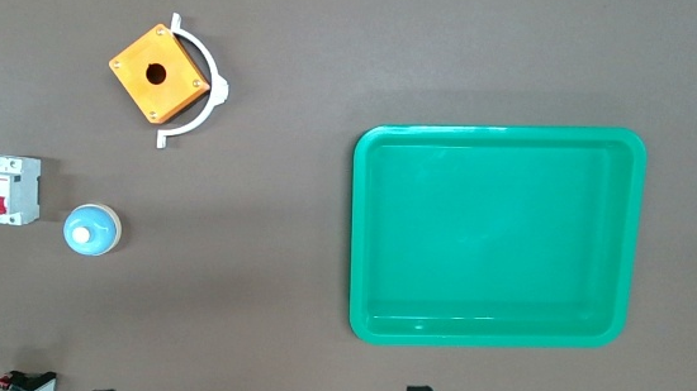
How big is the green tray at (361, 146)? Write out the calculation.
Real size ≈ 33.3 cm
Opposite edges: (350, 234), (637, 237)
Size in pixels = √((637 - 350)² + (237 - 234)²) = 287 px
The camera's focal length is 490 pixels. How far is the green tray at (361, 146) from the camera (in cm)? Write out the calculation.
Distance from the camera = focal length × real size / size in pixels = 490 × 33.3 / 287 = 56.9 cm
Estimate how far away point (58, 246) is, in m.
0.612
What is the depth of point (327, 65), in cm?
56.8
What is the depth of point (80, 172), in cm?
59.5
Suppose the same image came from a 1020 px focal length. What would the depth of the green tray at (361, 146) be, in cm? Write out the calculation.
Distance from the camera = focal length × real size / size in pixels = 1020 × 33.3 / 287 = 118.3 cm
